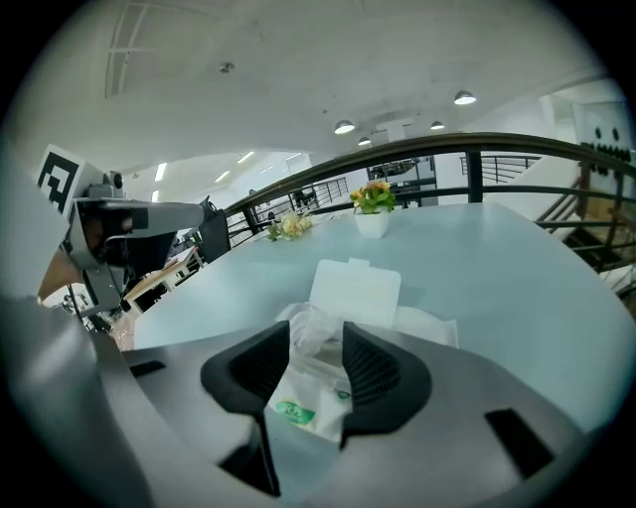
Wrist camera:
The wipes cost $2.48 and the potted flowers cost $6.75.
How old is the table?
Can't tell from the photo.
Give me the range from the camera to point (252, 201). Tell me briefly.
Approximately 995 mm.
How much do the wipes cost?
$2.48
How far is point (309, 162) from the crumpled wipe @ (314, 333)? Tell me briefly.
Looks like 5918 mm.
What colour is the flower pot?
The flower pot is white.
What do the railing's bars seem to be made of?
They seem to be made of metal.
